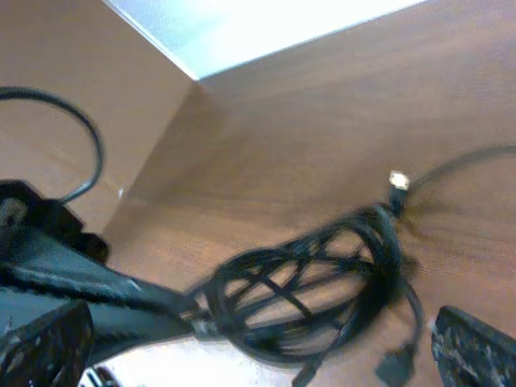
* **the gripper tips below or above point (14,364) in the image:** above
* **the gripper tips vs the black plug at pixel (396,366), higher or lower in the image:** higher
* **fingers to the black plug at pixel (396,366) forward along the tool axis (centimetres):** 14.2
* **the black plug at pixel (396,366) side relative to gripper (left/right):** right
